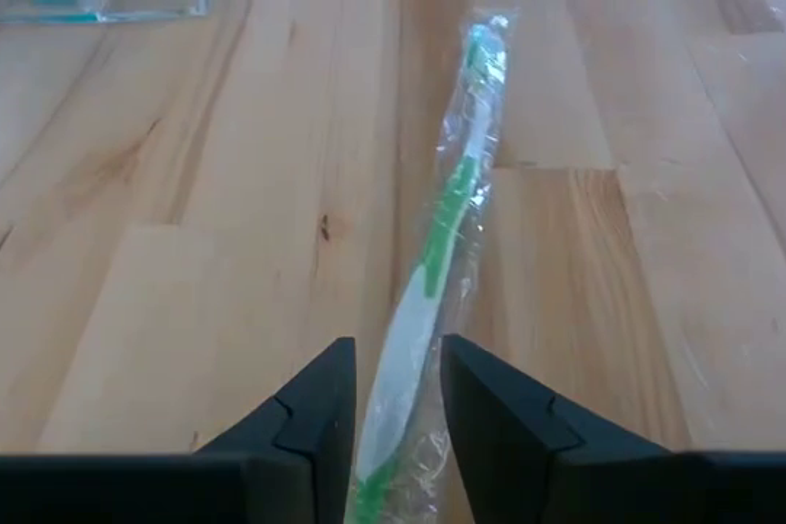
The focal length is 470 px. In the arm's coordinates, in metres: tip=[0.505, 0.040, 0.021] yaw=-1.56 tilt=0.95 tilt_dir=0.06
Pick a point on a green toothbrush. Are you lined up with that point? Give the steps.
Green toothbrush: at (409, 336)
Where the gripper would land if lowered vertically: (404, 386)
Gap right in the image ≈ 0.003 m
Gap up in the image ≈ 0.015 m
Image right, in the arm's axes = (cos(yaw), sin(yaw)) = (cos(-1.56), sin(-1.56)) = (0.011, -1.000)
Image up, in the arm's axes = (-sin(yaw), cos(yaw)) = (1.000, 0.011)
Move = gap right * image right + gap up * image up = 0.003 * (0.011, -1.000) + 0.015 * (1.000, 0.011) = (0.015, -0.003) m
New position = tip + move = (0.505, 0.040) + (0.015, -0.003) = (0.520, 0.037) m
Length of the move = sqrt(0.015^2 + (-0.003)^2) = 0.015 m
Lined up (within 0.02 m)? 0.015 < 0.02, so yes
